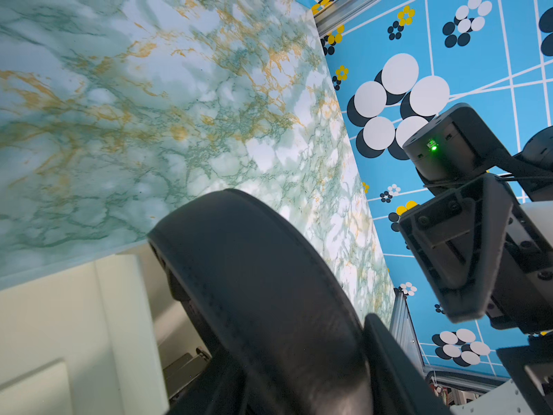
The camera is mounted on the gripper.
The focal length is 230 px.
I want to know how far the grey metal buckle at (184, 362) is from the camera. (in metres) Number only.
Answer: 0.191
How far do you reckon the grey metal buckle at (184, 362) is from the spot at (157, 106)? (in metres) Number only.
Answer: 0.195
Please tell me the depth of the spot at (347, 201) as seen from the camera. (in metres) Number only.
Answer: 0.485
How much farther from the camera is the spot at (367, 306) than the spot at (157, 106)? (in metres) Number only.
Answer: 0.283
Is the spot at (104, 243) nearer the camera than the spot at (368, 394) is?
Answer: no
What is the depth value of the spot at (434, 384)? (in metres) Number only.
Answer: 0.721
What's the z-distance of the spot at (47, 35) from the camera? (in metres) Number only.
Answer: 0.163
